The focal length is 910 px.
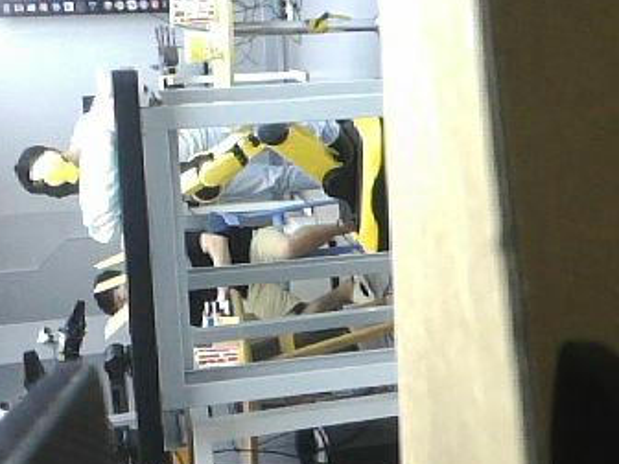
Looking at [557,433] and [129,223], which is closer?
[557,433]

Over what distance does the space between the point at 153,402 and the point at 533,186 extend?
1779 millimetres

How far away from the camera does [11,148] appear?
4983 mm

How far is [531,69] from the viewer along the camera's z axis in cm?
11.8

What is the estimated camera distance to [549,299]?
11.9 cm

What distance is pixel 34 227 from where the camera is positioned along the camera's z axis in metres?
5.173

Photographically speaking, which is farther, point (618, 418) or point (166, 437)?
point (166, 437)

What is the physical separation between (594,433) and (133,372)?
1764 millimetres

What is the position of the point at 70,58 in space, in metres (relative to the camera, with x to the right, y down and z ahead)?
(-1.275, -0.934, 4.847)

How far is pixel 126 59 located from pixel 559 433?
4.978 m

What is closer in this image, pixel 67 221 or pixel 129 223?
pixel 129 223

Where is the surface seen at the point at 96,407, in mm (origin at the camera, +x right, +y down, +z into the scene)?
(-26, 22, 115)

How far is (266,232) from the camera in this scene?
3642 mm

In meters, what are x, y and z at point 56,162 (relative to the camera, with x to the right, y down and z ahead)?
(-0.972, -0.267, 3.502)

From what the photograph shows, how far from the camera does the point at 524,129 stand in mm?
118

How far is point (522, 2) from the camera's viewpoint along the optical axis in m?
0.118

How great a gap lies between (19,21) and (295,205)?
80.46 inches

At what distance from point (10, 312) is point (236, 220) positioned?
7.611ft

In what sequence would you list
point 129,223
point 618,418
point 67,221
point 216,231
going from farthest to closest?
1. point 67,221
2. point 216,231
3. point 129,223
4. point 618,418

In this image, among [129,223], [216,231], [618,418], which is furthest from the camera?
[216,231]

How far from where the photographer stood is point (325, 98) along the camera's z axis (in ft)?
5.586

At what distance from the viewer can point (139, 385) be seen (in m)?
1.817

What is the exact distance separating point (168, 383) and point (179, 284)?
8.51 inches
